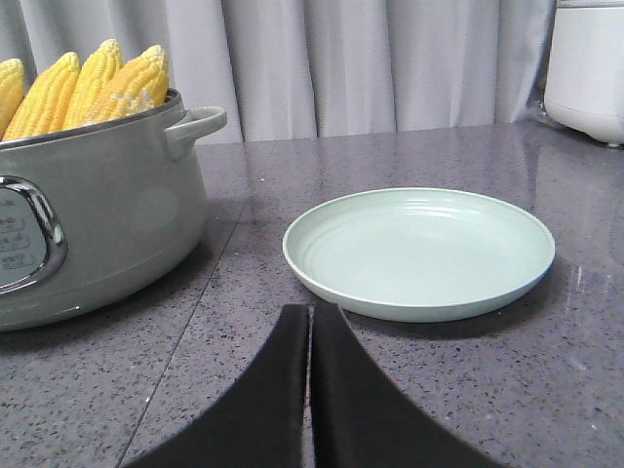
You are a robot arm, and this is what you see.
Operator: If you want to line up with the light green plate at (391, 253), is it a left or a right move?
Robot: Right, I think.
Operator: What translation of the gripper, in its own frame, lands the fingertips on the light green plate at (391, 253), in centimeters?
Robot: Shift 6.7 cm right, 9.4 cm down and 24.9 cm forward.
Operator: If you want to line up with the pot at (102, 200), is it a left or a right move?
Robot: Left, I think.
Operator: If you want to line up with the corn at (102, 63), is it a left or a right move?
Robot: Left, I think.
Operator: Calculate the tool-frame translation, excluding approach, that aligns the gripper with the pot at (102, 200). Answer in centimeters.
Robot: The in-plane displacement from the gripper axis to the pot at (102, 200) amounts to 13.2 cm left and 3.0 cm down.
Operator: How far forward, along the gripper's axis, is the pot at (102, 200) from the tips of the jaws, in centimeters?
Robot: About 19.6 cm along the axis.
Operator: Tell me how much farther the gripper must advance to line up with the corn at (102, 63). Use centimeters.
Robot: About 36.2 cm.
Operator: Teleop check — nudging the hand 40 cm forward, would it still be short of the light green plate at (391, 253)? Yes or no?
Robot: no
